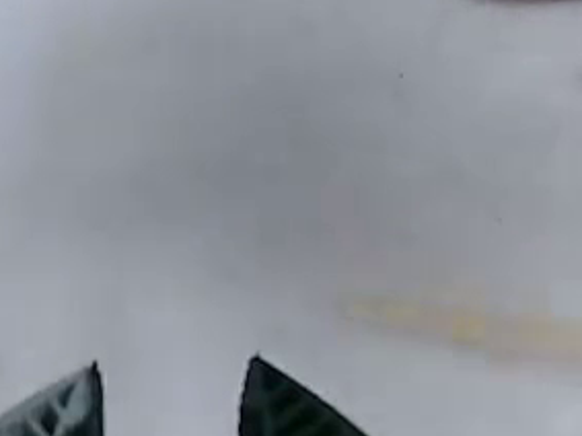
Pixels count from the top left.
What's the range from the camera to the point at 496,138? No need to be exact. Tell me briefly.
The distance between the lens and the point at 496,138 is 19 cm.
Estimate how far from the lens the point at 241,268 is. No need to be exact. Tell me briefly.
Relative to the camera, the point at 241,268 sits at a depth of 19 cm.
Next, the distance between the point at 465,35 and the point at 272,142. No need to be exact. Tell me briefly.
A string stretched from the point at 465,35 to the point at 272,142 would measure 5 cm.
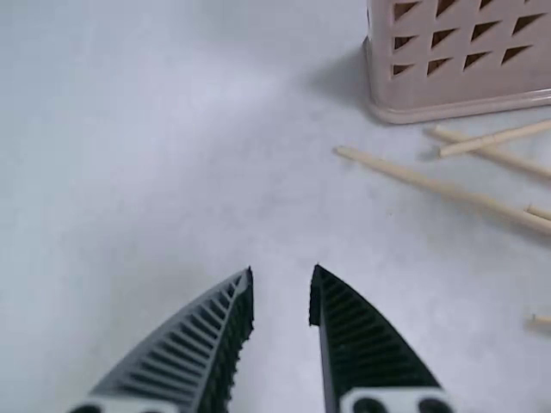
What's the range from the camera to the point at 120,105? No need to be exact. Tell me briefly.
The distance between the lens and the point at 120,105 is 25 cm.
Estimate how far from the lens the point at 287,15 is. No need to be exact. Tell me briefly.
Relative to the camera, the point at 287,15 sits at a depth of 25 cm.
Next, the distance between the point at 4,206 and the point at 434,359. No need to be exact. Tell me briefly.
A string stretched from the point at 4,206 to the point at 434,359 would measure 26 cm.
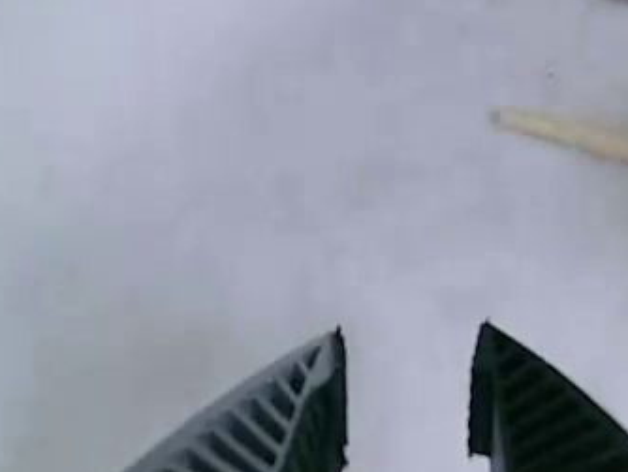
What's the range from the camera to the point at 615,256? No need to be exact. Tell me briefly.
The distance between the lens and the point at 615,256 is 18 cm.
Estimate how far from the lens the point at 412,136 is. No need to be exact. Tell me briefly.
Relative to the camera, the point at 412,136 sits at a depth of 20 cm.
Next, the distance between the point at 284,209 and the point at 399,424. No need to be exact. Tell me briefly.
A string stretched from the point at 284,209 to the point at 399,424 would measure 6 cm.
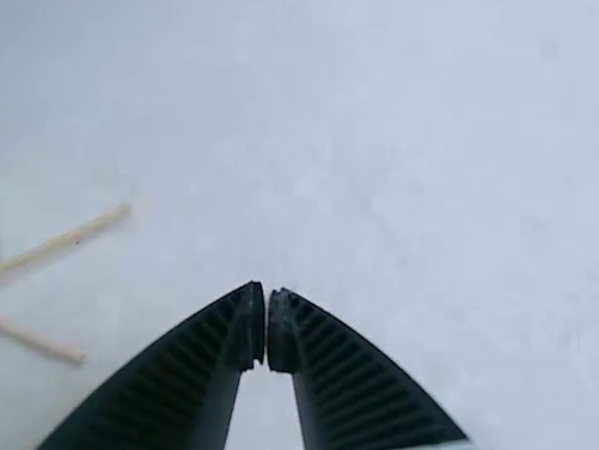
What's the range from the camera to the point at 598,122? No need to be exact. Tell me briefly.
The distance between the lens and the point at 598,122 is 29 cm.
Estimate how far from the lens the point at 421,26 is. No need to be exact. Tell me briefly.
Relative to the camera, the point at 421,26 sits at a depth of 34 cm.
Next, the distance between the point at 135,290 and the point at 373,158. No need to be exact. Tell me briefly.
A string stretched from the point at 135,290 to the point at 373,158 would measure 14 cm.
